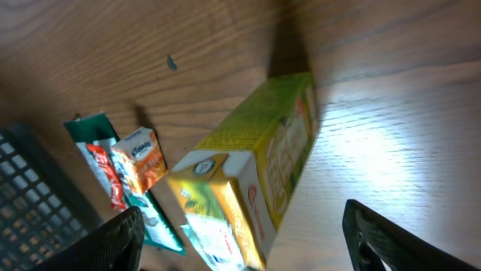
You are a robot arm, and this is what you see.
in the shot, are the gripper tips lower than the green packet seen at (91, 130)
yes

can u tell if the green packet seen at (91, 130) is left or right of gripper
left

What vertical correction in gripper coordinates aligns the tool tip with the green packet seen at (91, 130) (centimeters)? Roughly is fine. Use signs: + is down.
9

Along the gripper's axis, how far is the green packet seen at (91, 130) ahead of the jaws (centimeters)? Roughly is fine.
29

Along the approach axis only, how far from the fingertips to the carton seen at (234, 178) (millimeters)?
11

